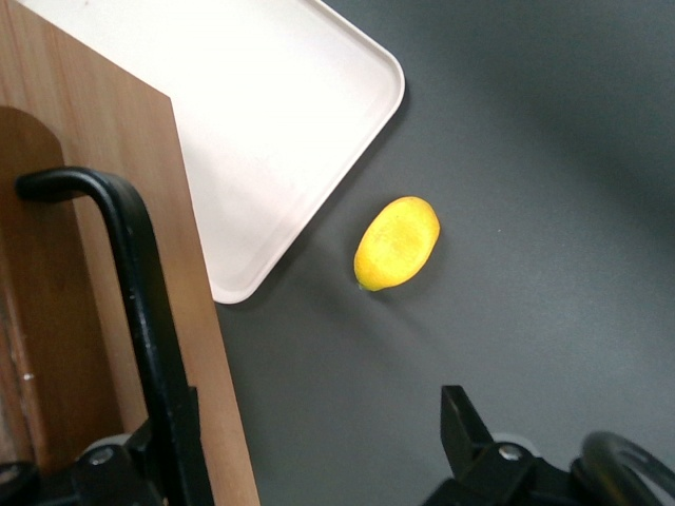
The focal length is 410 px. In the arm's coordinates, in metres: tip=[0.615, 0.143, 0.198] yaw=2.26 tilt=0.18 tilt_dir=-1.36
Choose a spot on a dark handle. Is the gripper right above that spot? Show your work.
Dark handle: pixel (170, 401)
Where the gripper would land: (371, 300)
Gap right in the image ≈ -0.031 m
Gap up in the image ≈ 0.015 m, ignoring height (the point only appears below the landing spot because of the viewpoint)
Image right, in the arm's axes = (cos(yaw), sin(yaw)) = (cos(2.26), sin(2.26)) = (-0.636, 0.772)
Image up, in the arm's axes = (-sin(yaw), cos(yaw)) = (-0.772, -0.636)
Move = gap right × image right + gap up × image up = -0.031 × (-0.636, 0.772) + 0.015 × (-0.772, -0.636) = (0.008, -0.033) m
Target = tip + move = (0.615, 0.143) + (0.008, -0.033) = (0.623, 0.110) m
Distance to move = √(0.008² + (-0.033)²) = 0.034 m
Lined up (within 0.02 m)? 0.034 ≥ 0.02, so no
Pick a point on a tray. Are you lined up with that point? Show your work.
Tray: pixel (282, 92)
Where the gripper would land: (371, 300)
Gap right in the image ≈ -0.077 m
Gap up in the image ≈ 0.191 m
Image right, in the arm's axes = (cos(yaw), sin(yaw)) = (cos(2.26), sin(2.26)) = (-0.636, 0.772)
Image up, in the arm's axes = (-sin(yaw), cos(yaw)) = (-0.772, -0.636)
Move = gap right × image right + gap up × image up = -0.077 × (-0.636, 0.772) + 0.191 × (-0.772, -0.636) = (-0.098, -0.181) m
Target = tip + move = (0.615, 0.143) + (-0.098, -0.181) = (0.517, -0.038) m
Distance to move = √((-0.098)² + (-0.181)²) = 0.206 m
Lined up (within 0.02 m)? 0.206 ≥ 0.02, so no
